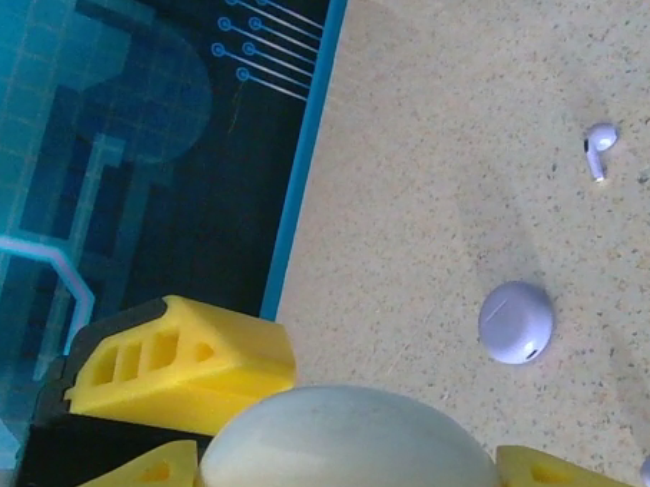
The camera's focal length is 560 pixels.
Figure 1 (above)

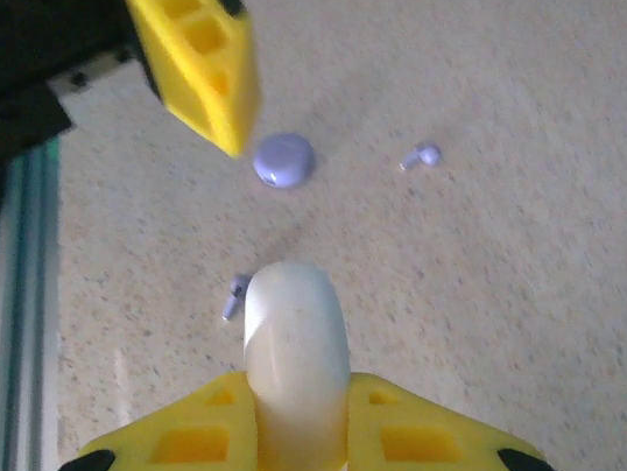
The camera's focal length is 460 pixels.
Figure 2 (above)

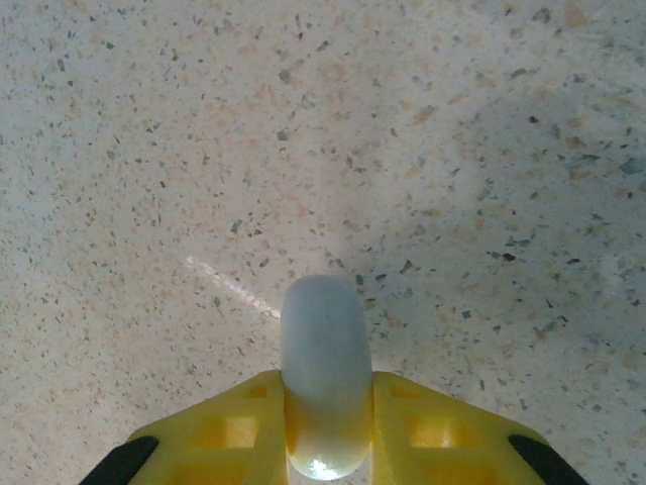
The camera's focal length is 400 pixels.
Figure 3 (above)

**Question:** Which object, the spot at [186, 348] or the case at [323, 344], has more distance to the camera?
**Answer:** The spot at [186, 348].

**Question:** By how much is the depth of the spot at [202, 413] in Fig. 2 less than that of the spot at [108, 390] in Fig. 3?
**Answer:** 12.0 cm.

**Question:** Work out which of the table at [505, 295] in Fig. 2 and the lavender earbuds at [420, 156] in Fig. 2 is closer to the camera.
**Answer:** The table.

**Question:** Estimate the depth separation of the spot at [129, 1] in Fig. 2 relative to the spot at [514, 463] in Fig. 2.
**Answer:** 6.8 cm.

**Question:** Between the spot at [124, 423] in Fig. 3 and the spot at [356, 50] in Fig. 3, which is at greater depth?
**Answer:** The spot at [124, 423] in Fig. 3.

